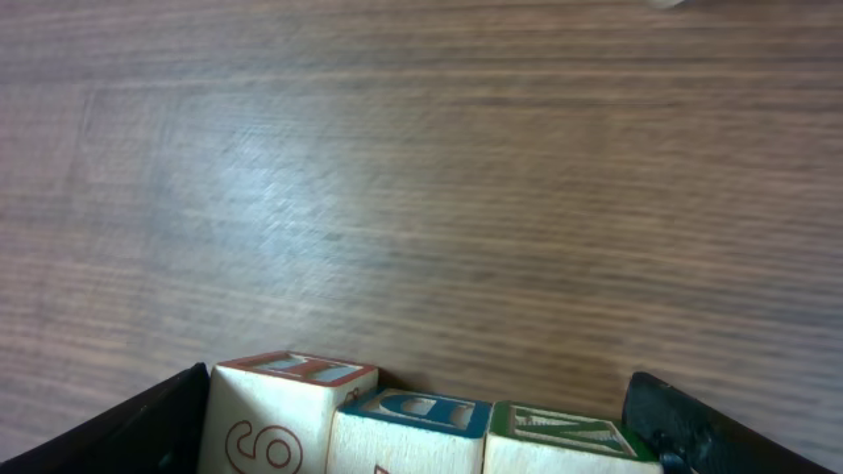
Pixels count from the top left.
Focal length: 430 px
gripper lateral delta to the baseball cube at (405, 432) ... Left by 0.002 m
